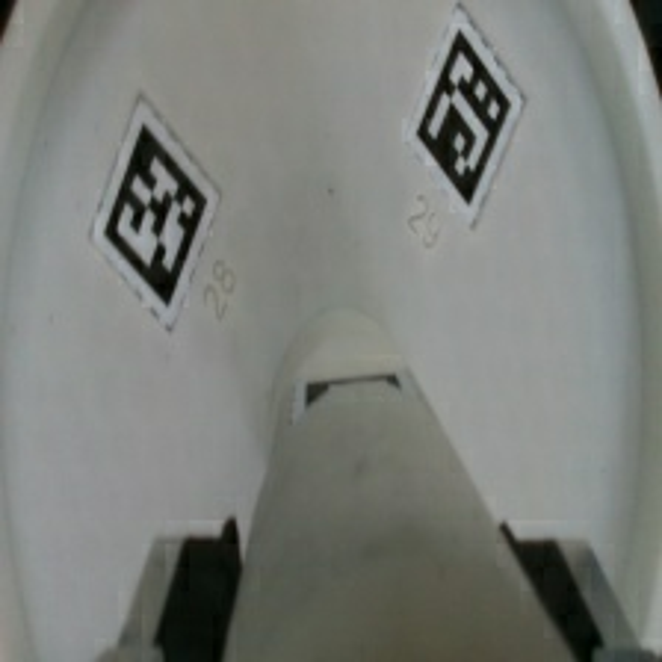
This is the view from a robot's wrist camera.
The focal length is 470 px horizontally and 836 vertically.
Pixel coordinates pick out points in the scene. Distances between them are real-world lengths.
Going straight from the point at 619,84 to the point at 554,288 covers 3.7 centimeters.
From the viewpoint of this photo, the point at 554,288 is 14.4 centimeters away.
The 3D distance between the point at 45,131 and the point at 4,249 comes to 2.1 centimeters.
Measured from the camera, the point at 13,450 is 13.2 centimeters away.
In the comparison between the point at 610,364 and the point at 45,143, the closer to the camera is the point at 45,143.
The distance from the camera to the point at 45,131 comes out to 12.7 centimeters.
